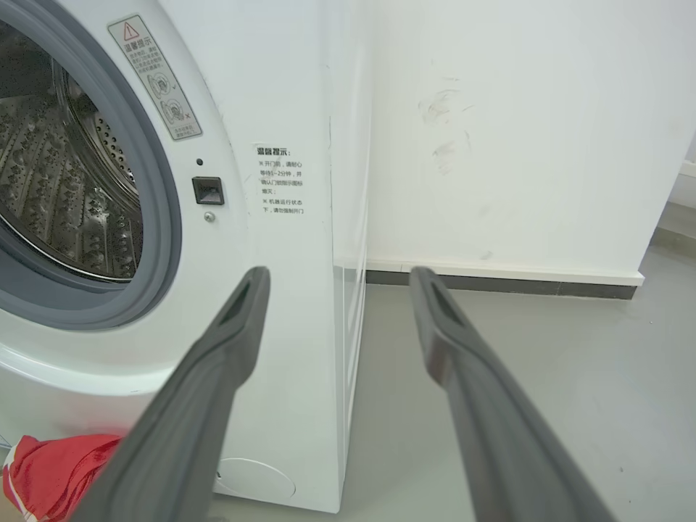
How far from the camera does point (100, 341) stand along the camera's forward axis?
0.396 m

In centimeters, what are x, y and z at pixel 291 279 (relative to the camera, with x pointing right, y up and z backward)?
(-4.6, -1.5, -29.0)

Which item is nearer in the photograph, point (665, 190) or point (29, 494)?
point (29, 494)

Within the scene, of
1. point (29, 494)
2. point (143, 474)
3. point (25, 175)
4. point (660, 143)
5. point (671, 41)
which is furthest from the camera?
point (660, 143)

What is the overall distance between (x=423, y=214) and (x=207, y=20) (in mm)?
755

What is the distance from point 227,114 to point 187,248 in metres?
0.135

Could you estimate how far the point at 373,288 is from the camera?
39.89 inches

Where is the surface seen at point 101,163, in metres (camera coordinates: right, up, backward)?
(-0.511, 0.202, -0.710)

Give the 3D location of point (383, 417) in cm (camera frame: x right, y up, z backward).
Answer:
(6.6, -28.8, -66.3)

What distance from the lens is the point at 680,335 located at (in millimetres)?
828

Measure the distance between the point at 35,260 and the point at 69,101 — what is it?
1.321 feet

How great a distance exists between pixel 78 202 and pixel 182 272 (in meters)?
0.503

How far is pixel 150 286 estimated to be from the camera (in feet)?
1.099

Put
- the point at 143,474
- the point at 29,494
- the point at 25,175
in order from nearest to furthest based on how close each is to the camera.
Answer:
the point at 143,474 → the point at 29,494 → the point at 25,175

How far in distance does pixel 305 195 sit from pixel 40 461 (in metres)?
0.466

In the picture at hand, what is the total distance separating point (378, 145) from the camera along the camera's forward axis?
0.829m

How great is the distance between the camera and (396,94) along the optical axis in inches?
30.58

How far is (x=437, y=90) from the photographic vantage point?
2.497ft

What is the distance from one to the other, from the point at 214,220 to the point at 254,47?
138 millimetres

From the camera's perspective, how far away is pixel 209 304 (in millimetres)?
343

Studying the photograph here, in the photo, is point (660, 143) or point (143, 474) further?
point (660, 143)

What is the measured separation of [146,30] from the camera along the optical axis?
0.732 feet

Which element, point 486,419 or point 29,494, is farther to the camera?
point 29,494
